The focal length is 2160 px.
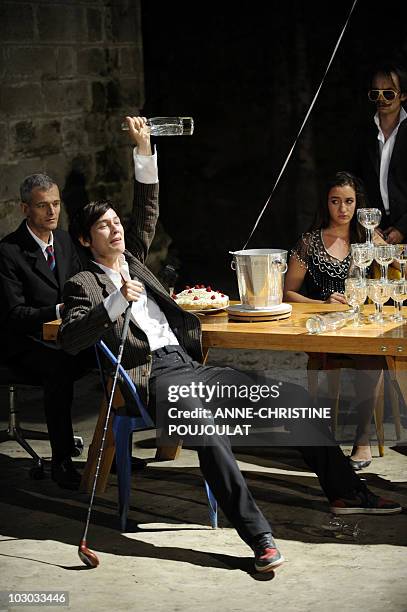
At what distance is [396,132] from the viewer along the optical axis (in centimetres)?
972

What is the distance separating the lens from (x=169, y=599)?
6.69 meters

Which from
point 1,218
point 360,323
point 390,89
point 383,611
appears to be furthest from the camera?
point 1,218

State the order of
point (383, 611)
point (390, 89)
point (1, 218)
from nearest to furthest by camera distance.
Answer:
point (383, 611)
point (390, 89)
point (1, 218)

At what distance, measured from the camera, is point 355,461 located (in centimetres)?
873

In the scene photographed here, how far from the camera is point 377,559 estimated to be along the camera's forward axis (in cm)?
715

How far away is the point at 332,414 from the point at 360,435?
0.58m

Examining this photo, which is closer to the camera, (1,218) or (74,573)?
(74,573)

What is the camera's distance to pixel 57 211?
9122 millimetres

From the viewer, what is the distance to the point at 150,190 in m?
8.40

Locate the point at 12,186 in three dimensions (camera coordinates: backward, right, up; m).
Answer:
(-11.72, -1.04, 0.65)

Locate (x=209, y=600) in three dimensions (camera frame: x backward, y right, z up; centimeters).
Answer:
(-665, 2, -91)

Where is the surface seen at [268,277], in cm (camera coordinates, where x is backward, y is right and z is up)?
(-811, 24, 11)

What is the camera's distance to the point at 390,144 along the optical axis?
9722 mm

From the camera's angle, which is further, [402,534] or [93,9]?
[93,9]

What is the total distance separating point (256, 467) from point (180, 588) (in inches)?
80.4

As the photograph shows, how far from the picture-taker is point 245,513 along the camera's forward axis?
7076 millimetres

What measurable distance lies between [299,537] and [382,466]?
4.06 ft

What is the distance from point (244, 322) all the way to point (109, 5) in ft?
19.2

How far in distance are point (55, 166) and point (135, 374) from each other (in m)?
5.07

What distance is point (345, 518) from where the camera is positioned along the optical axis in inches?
307

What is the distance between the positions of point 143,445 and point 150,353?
68.0 inches
